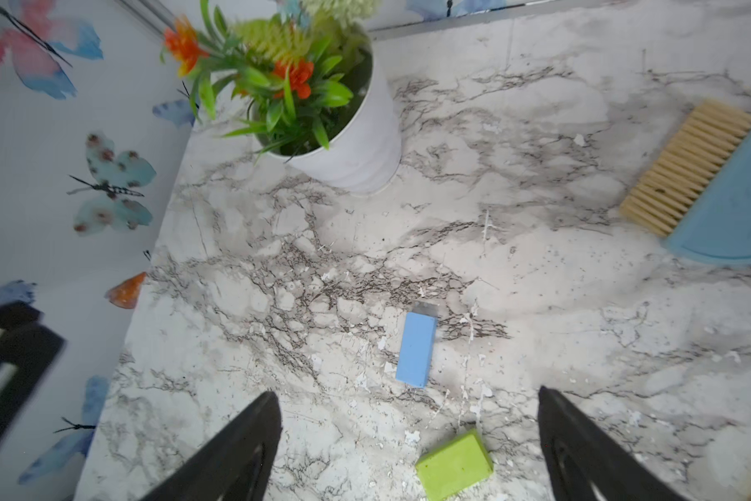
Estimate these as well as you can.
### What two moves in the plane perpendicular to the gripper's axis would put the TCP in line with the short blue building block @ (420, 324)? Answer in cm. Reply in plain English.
Move the gripper 1.6 centimetres right and 9.3 centimetres down.

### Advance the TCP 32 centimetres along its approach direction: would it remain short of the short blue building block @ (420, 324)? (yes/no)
no

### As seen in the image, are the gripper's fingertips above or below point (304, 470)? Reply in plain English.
The gripper's fingertips appear above point (304, 470) in the image.

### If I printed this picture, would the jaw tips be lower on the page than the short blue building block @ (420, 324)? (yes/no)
Yes.

